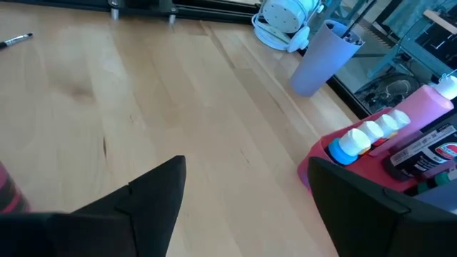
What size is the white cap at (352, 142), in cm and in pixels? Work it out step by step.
Actual size ≈ 3.2 cm
Endpoints: (342, 150), (365, 134)
Apparent size = sqrt((365 - 342)^2 + (150 - 134)^2) = 28 px
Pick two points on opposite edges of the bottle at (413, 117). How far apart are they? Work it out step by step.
Actual size ≈ 4.8 cm
Endpoints: (403, 101), (420, 128)
Apparent size = sqrt((420 - 403)^2 + (128 - 101)^2) = 32 px
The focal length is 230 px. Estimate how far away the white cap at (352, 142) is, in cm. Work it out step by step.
Depth = focal length * actual size / apparent size = 230 * 3.2 / 28 = 26.3 cm
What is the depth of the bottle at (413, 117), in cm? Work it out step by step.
Depth = focal length * actual size / apparent size = 230 * 4.8 / 32 = 34.5 cm
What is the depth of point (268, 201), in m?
0.290
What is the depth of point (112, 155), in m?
0.256
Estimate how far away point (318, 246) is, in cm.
27.5
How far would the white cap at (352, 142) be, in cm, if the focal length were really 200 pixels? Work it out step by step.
Depth = focal length * actual size / apparent size = 200 * 3.2 / 28 = 22.9 cm
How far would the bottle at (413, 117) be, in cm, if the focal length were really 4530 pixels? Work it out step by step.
Depth = focal length * actual size / apparent size = 4530 * 4.8 / 32 = 679.5 cm
